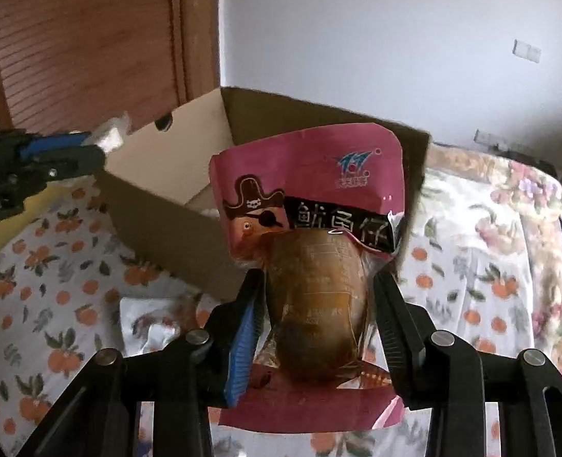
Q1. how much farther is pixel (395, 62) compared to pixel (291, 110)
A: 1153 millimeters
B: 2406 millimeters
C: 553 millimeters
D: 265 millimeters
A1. A

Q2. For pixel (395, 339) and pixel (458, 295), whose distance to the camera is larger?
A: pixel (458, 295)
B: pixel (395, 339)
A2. A

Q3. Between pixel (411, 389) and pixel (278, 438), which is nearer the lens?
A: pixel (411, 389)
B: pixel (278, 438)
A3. A

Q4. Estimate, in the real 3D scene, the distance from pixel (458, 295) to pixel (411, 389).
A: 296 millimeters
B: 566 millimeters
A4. A

